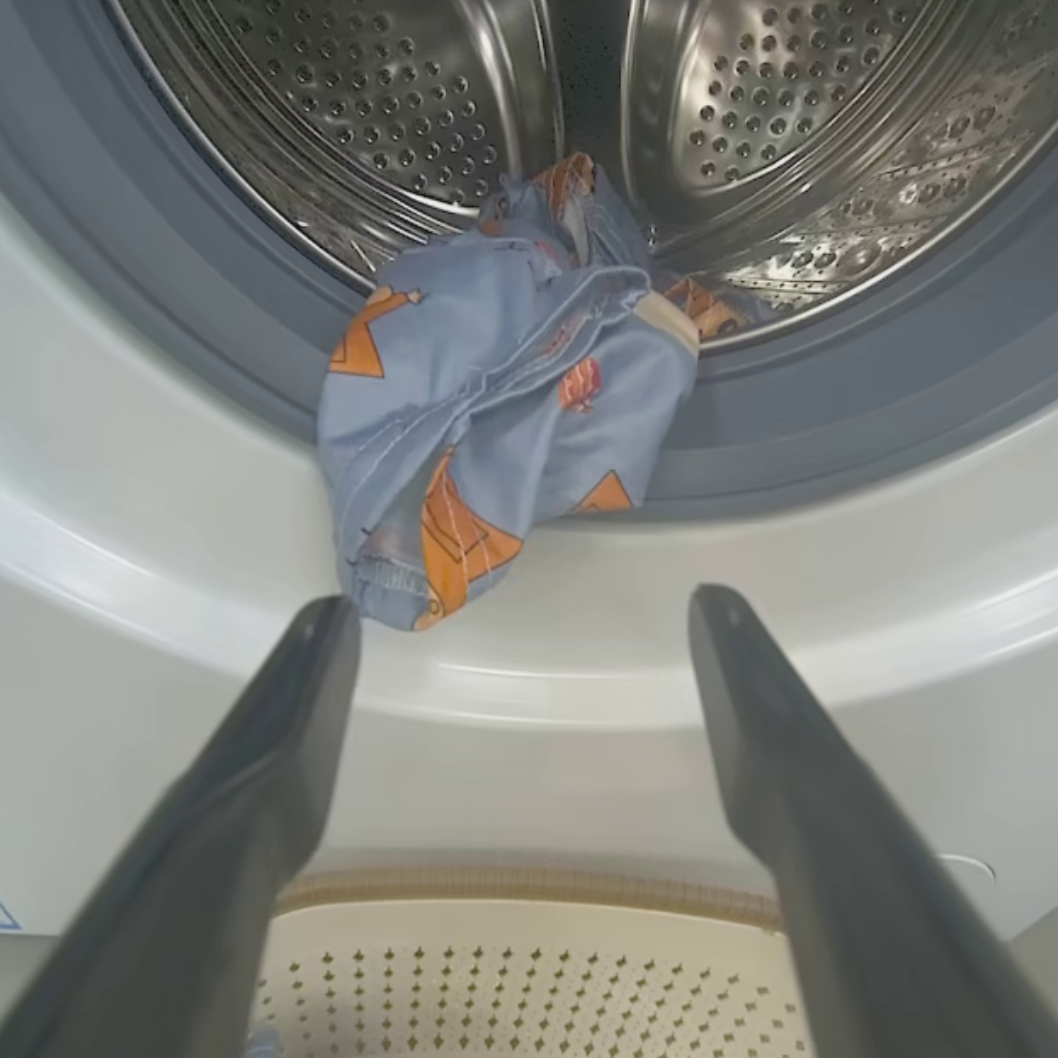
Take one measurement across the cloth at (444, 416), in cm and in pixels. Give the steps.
True size: about 10.3 cm
Endpoints: (328, 484), (655, 293)
Size in pixels = sqrt((655 - 328)^2 + (484 - 293)^2) = 379 px
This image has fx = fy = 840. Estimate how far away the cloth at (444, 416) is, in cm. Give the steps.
Distance from the camera = focal length * true size / size in pixels = 840 * 10.3 / 379 = 22.8 cm
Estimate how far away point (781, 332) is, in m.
0.286
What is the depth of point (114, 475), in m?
0.227
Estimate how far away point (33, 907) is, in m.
0.340
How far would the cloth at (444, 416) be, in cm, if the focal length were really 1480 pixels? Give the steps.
Distance from the camera = focal length * true size / size in pixels = 1480 * 10.3 / 379 = 40.2 cm
